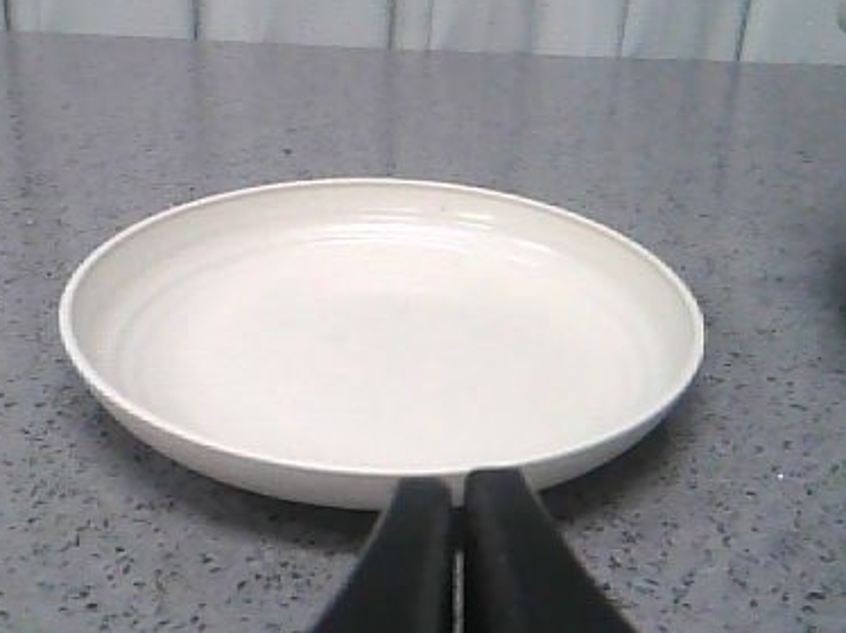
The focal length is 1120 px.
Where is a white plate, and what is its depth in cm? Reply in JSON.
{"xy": [320, 342], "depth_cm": 36.4}
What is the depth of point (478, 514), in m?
0.10
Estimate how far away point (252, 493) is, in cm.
29.9
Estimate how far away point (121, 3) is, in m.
0.73
